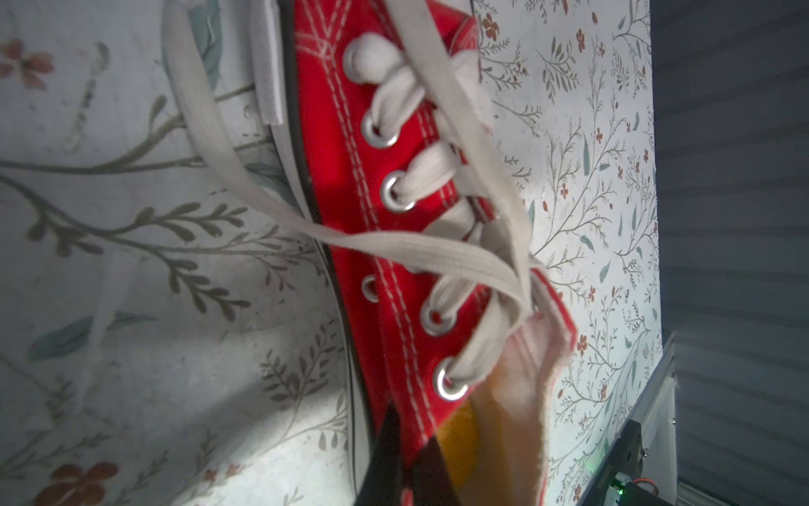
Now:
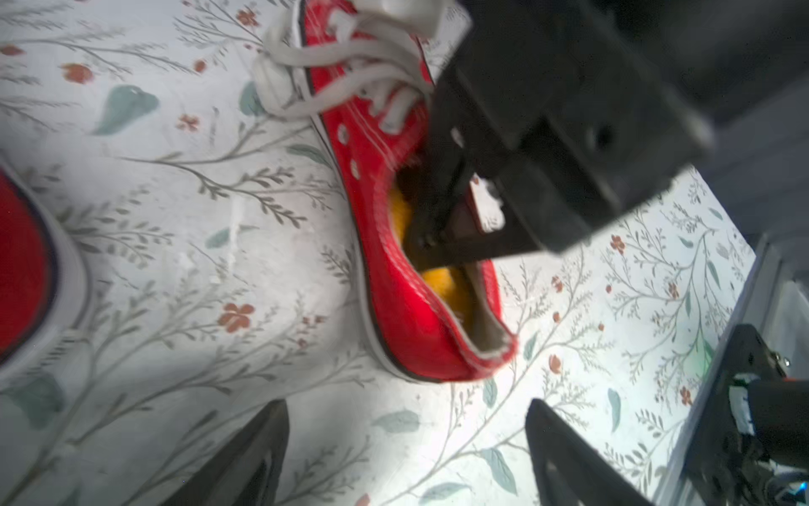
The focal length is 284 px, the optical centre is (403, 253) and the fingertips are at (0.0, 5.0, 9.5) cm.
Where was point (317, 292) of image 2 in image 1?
[239, 427]
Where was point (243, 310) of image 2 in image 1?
[93, 475]
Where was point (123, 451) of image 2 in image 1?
out of view
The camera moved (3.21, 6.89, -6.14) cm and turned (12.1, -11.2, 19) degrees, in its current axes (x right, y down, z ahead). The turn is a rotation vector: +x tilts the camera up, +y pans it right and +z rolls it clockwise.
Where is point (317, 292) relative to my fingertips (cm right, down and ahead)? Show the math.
Match in image 1: (239, 427)
Lens distortion: small
With the camera's turn undone = (239, 427) rotated by (-12.1, 11.2, -19) degrees = (363, 547)
Parallax in y = 547 − 292 = 255 px
Pixels from centre = 547 − 253 = 294 px
Depth = (focal length × move down − pixels from centre × move ahead) / parallax = (284 × 6.89 − 294 × (-6.14)) / 255 = (1956.76 − (-1805.16)) / 255 = 3761.92 / 255 = 14.8 cm
Right of the camera = (x − centre x) × depth / focal length = (317 − 403) × 14.8 / 284 = -4.5 cm
Down from the camera = (y − centre y) × depth / focal length = (292 − 253) × 14.8 / 284 = 2.0 cm
From the fingertips = (right, down, depth) − fingertips = (-4.5, 2.0, 14.8) − (0.0, 5.0, 9.5) = (-4.5, -3.0, 5.3) cm
Would closing now pinch that exact spot? no
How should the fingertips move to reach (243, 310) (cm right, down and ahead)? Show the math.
Match in image 1: (93, 475)
Lens distortion: small
With the camera's turn undone = (93, 475) rotated by (-12.1, 11.2, -19) degrees = (236, 635)
Parallax in y = 635 − 310 = 325 px
Pixels from centre = 635 − 253 = 382 px
Depth = (focal length × move down − pixels from centre × move ahead) / parallax = (284 × 6.89 − 382 × (-6.14)) / 325 = (1956.76 − (-2345.48)) / 325 = 4302.24 / 325 = 13.2 cm
Right of the camera ≈ -7.4 cm
Down from the camera ≈ 2.5 cm
From the fingertips = (right, down, depth) − fingertips = (-7.4, 2.5, 13.2) − (0.0, 5.0, 9.5) = (-7.4, -2.5, 3.7) cm
Would closing now pinch that exact spot? no
